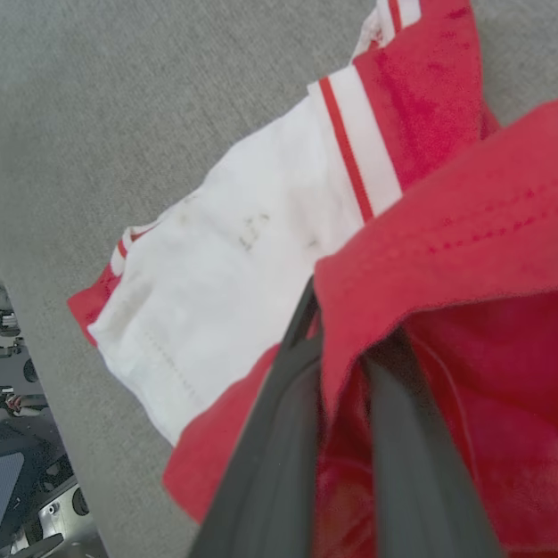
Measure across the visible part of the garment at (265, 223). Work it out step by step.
Real span ≈ 17.4 cm
Edges: (113, 372), (473, 22)
Span in pixels = √((473 − 113)² + (372 − 22)²) = 502 px
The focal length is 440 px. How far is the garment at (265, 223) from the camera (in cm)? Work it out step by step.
Depth = focal length × real span ÷ span in pixels = 440 × 17.4 ÷ 502 = 15.3 cm
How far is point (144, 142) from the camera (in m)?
0.197
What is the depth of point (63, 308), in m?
0.204
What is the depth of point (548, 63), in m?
0.150
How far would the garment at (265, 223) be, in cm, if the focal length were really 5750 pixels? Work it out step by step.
Depth = focal length × real span ÷ span in pixels = 5750 × 17.4 ÷ 502 = 199.3 cm
